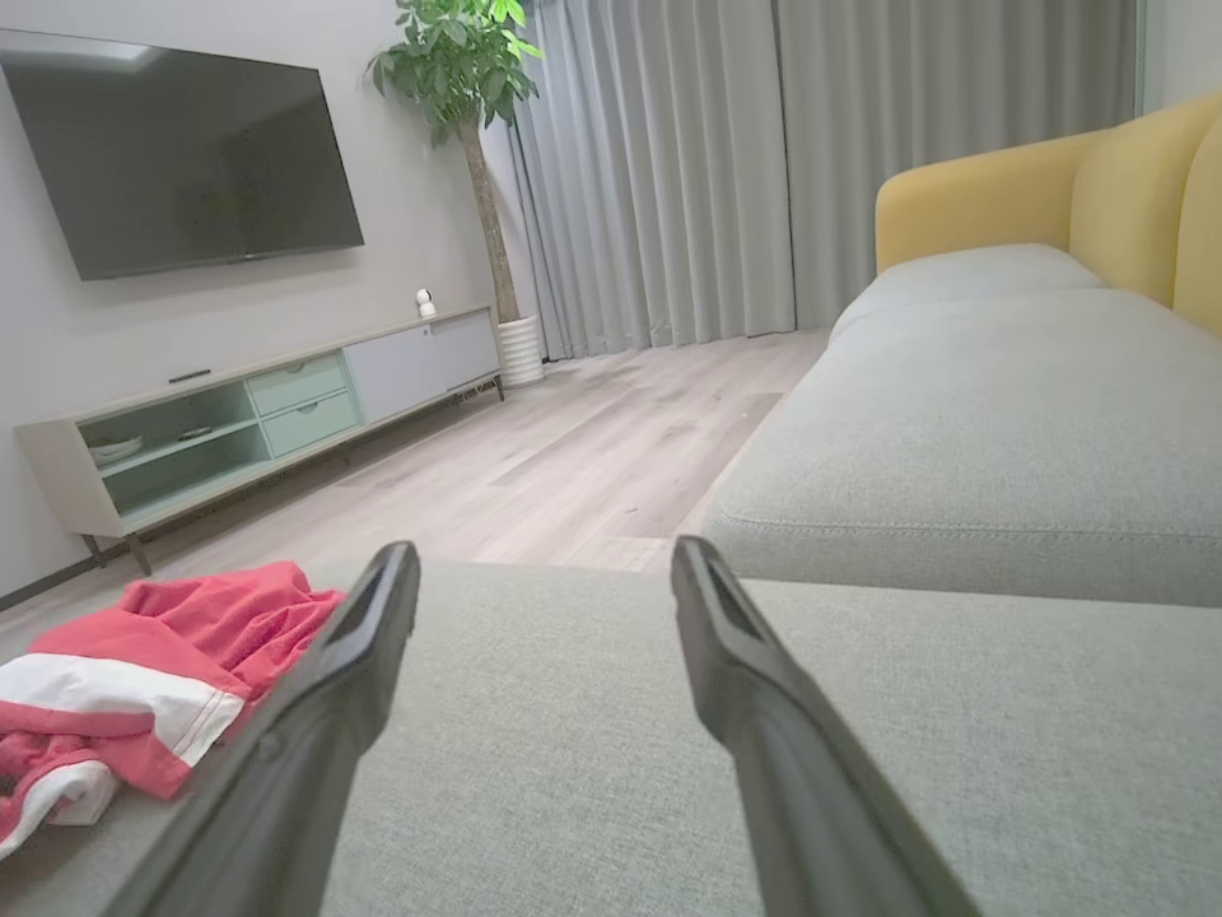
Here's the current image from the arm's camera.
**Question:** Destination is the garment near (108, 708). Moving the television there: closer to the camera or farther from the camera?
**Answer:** closer

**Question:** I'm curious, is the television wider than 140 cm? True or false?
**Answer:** false

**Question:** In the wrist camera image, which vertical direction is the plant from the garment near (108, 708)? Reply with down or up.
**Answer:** up

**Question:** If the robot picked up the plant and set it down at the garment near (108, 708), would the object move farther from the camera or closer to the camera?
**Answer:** closer

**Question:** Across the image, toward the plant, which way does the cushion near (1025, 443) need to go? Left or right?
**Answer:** left

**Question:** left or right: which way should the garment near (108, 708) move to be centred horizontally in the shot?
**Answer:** right

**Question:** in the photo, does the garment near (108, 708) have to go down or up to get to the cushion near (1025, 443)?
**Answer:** up

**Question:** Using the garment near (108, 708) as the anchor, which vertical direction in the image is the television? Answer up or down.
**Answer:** up

